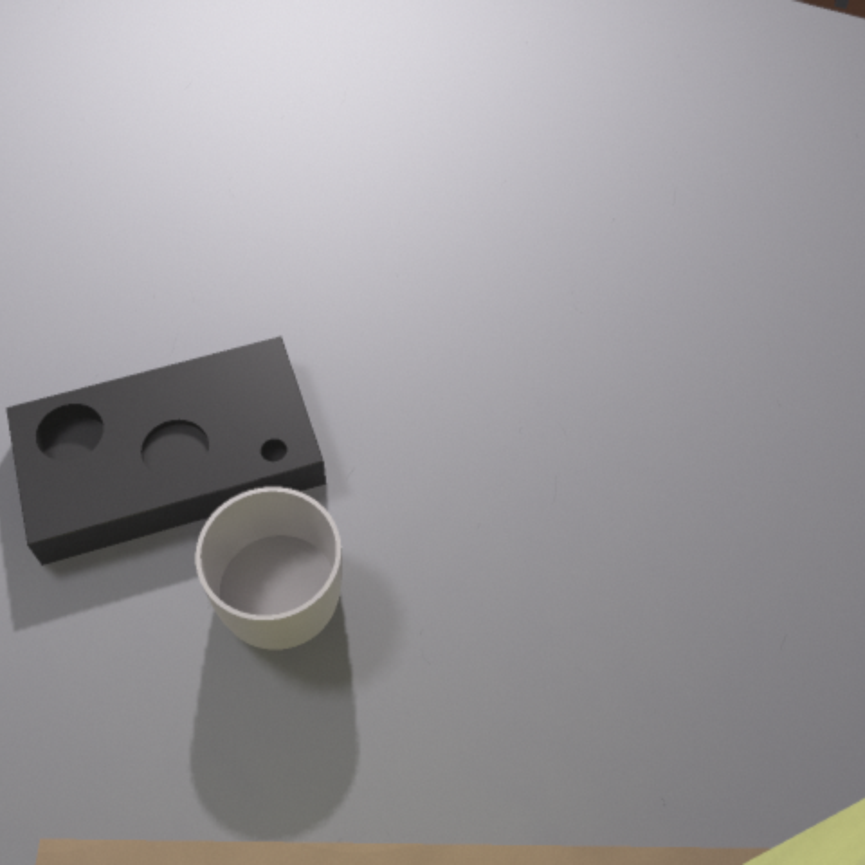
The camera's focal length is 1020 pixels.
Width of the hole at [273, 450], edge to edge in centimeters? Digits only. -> 1.1
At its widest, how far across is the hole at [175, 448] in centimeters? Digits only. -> 2.7
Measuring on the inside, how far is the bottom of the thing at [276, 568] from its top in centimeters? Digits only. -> 3.3
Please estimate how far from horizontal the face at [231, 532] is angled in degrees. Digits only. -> 87
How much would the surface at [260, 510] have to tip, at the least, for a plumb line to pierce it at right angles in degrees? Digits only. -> 88
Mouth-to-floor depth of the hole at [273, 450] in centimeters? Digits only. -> 0.7
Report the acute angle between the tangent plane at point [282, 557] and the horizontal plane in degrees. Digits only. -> 0
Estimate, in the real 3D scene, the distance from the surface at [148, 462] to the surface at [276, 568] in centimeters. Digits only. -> 6.6
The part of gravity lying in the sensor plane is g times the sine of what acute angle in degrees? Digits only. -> 31
